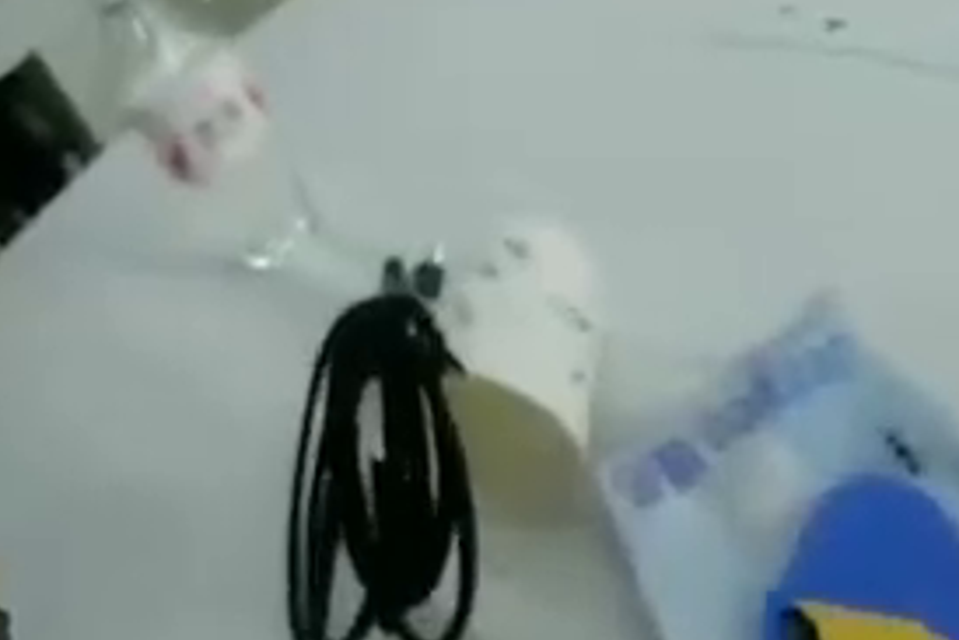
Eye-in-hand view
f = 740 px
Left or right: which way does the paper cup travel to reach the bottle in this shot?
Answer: Left
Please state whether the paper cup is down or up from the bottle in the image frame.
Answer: Down
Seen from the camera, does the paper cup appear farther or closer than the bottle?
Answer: Closer
